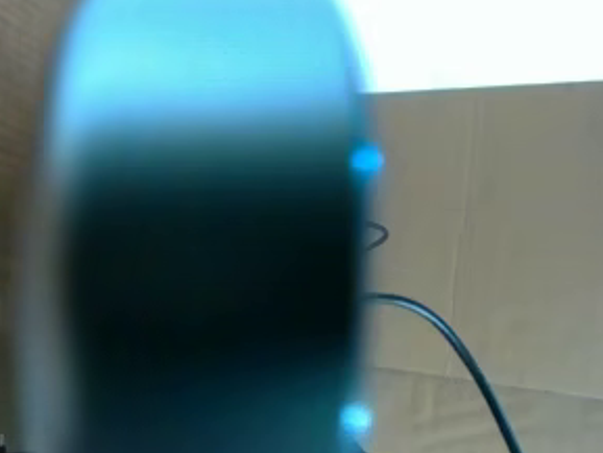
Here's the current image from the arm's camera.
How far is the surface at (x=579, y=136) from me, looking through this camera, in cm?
98.5 centimeters
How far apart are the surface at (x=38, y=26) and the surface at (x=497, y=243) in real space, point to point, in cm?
75.6 centimeters
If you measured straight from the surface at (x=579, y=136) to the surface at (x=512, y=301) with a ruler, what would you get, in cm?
23.5 centimeters
